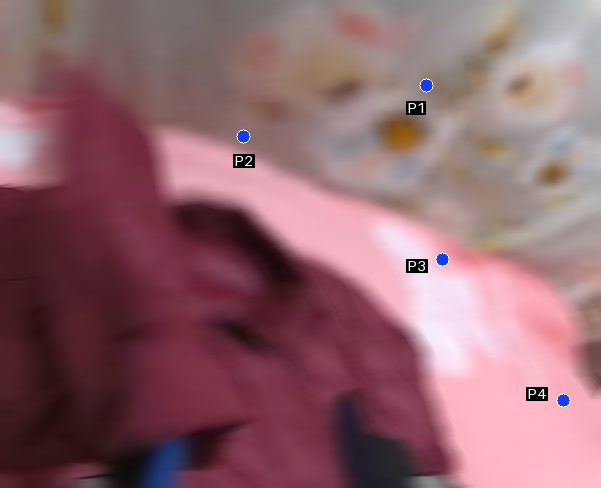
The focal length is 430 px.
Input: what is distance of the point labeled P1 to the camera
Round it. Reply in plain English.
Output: The camera's distance to the point labeled P1 comes out to 52 cm.
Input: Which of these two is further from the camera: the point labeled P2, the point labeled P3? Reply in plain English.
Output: Between the point labeled P2 and the point labeled P3, the more distant from the lens is the point labeled P3.
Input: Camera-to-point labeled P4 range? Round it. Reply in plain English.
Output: The depth at the point labeled P4 is 63 cm.
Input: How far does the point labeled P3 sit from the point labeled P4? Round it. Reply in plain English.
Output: Taking depth into account, the point labeled P4 and the point labeled P3 are 35 cm apart.
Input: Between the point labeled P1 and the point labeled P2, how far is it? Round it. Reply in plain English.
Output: From the point labeled P2 to the point labeled P1 it is 25 cm.
